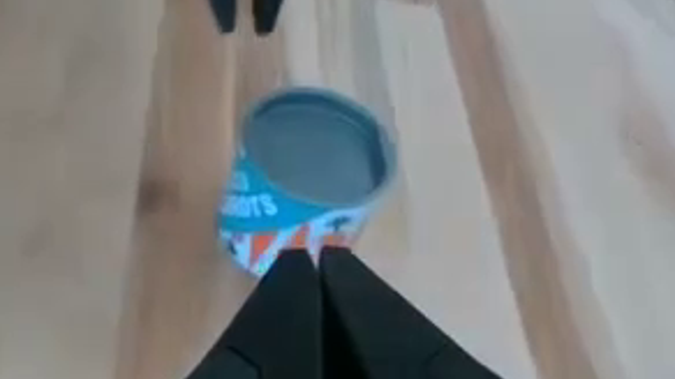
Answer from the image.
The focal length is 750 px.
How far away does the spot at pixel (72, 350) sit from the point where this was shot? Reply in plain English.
Somewhere near 0.276 m.
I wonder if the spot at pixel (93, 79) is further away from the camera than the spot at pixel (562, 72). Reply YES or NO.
NO
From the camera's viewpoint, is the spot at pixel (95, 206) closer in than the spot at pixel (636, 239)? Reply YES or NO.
YES
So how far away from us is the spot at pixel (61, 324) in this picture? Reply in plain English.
About 0.281 m.
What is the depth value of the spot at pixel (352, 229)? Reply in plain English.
Its depth is about 0.304 m.
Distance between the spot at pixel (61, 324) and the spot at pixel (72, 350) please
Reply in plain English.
roughly 0.012 m
